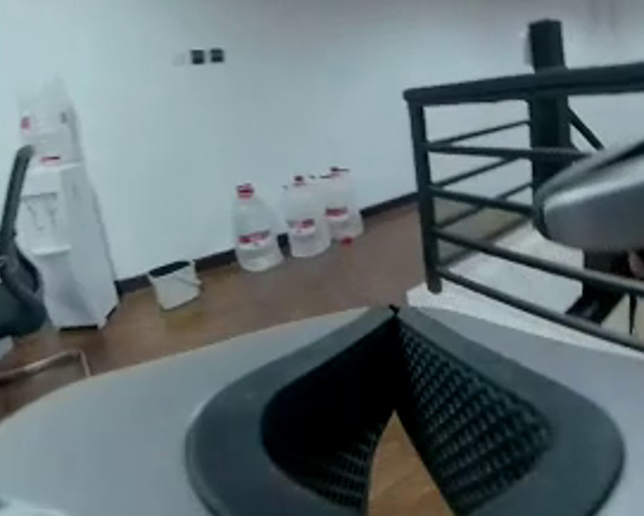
what is the distance from camera to the point at 139,222 minus the distance to the point at 81,55
Report lengths in feet.
1.5
what is the distance from camera to the point at 288,160 minus the distance to the point at 433,298
Report lengths in feet.
2.7
what is the distance from camera to the point at 590,20 minus the distance to the point at 238,158
Report lengths in feet.
3.6
What's the distance to the point at 253,1 from the camera position in feet?
6.1
Calculate the distance from the point at 81,55 to the point at 139,222. Report lengths in feet.
3.2
How far would I have to move to get from the point at 590,20 to the point at 238,158 in a straight line in feet?
16.5
